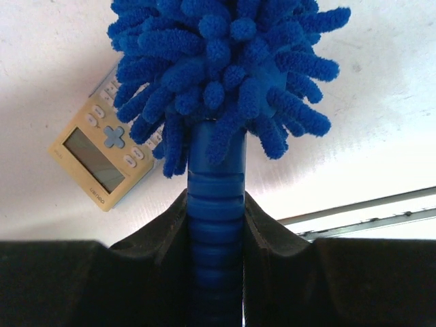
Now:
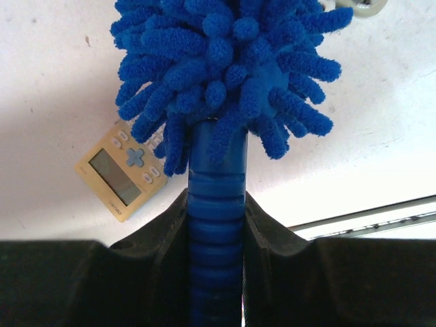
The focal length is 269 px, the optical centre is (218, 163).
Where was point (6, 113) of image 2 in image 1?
out of view
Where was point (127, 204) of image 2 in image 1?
[109, 191]
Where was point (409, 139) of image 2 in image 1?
out of view
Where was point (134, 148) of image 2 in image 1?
[112, 126]
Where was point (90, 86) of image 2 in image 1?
[59, 52]
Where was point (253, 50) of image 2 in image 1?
moved
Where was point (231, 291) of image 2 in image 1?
moved
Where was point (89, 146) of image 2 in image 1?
[65, 125]
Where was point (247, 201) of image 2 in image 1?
on the gripper
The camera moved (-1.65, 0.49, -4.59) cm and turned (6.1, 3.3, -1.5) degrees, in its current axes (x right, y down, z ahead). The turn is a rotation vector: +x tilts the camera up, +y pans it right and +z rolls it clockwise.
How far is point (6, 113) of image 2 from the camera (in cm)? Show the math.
Match in image 1: out of view, so can't triangulate
Depth ≈ 29.0 cm
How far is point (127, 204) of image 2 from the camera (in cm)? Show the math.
Match in image 1: (109, 191)
Lens distortion: small
Without the rotation = (109, 191) rotated by (-6.1, -3.3, 1.5) degrees = (87, 218)
Disparity in x = 87 - 127 = -40 px
Pixels from centre = 87 - 218 = -131 px
Depth = (focal length × move right - pixels from centre × move ahead) / disparity = (269 × (-1.65) - (-131) × (-4.59)) / (-40) = (-443.85 - 601.29) / (-40) = -1045.14 / (-40) = 26.1 cm
